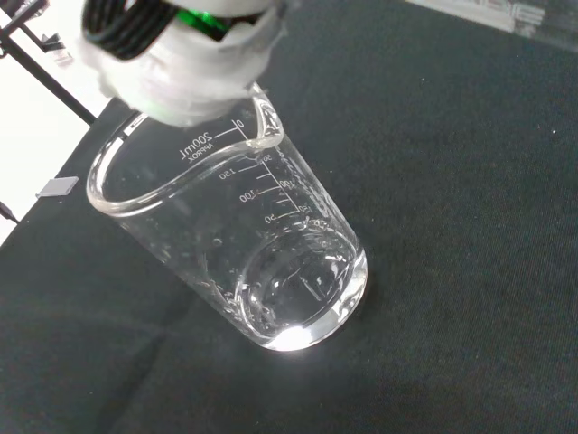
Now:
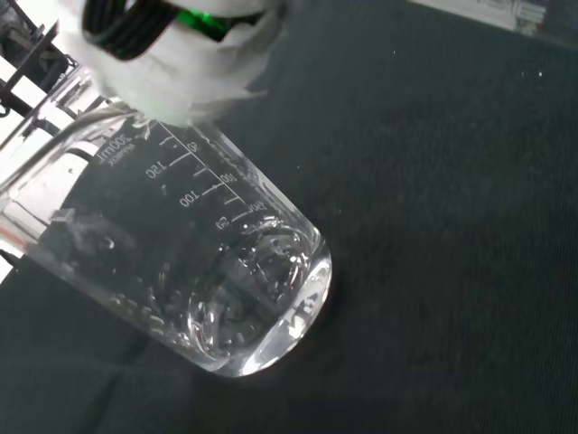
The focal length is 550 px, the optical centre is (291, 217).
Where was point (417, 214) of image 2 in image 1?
[443, 234]
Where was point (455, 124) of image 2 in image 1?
[478, 160]
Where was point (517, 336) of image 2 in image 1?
[524, 346]
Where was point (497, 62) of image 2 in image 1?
[516, 111]
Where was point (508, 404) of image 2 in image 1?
[515, 396]
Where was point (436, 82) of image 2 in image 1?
[462, 117]
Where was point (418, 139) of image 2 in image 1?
[444, 167]
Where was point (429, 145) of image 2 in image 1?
[454, 174]
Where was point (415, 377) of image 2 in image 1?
[441, 368]
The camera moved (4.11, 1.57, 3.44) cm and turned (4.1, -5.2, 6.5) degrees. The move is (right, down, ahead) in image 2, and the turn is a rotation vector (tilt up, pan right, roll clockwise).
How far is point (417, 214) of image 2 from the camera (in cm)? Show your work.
In image 1: (443, 234)
Lens distortion: small
Corrected for the turn = (443, 234) rotated by (-4.1, 5.2, -6.5) degrees = (502, 254)
Disparity in x = 502 - 417 = 85 px
Pixels from centre = 502 - 291 = 211 px
Depth = (focal length · move right - pixels from centre · move ahead) / disparity = (550 · 4.11 - 211 · 3.44) / 85 = (2260.5 - 725.84) / 85 = 1534.66 / 85 = 18.1 cm
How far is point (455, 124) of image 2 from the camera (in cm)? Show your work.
In image 1: (478, 160)
Lens distortion: small
Corrected for the turn = (478, 160) rotated by (-4.1, 5.2, -6.5) degrees = (528, 174)
Disparity in x = 528 - 455 = 73 px
Pixels from centre = 528 - 291 = 237 px
Depth = (focal length · move right - pixels from centre · move ahead) / disparity = (550 · 4.11 - 237 · 3.44) / 73 = (2260.5 - 815.28) / 73 = 1445.22 / 73 = 19.8 cm
